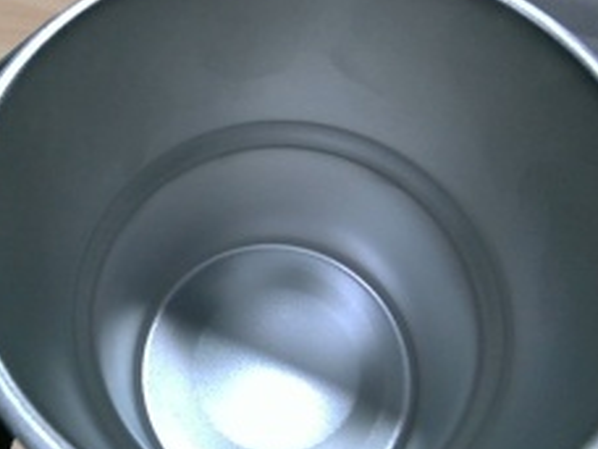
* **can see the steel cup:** Yes.
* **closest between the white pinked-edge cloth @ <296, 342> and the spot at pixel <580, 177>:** Can't see any white pinked-edge cloth.
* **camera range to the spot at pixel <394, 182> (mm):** 89
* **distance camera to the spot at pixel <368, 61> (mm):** 78
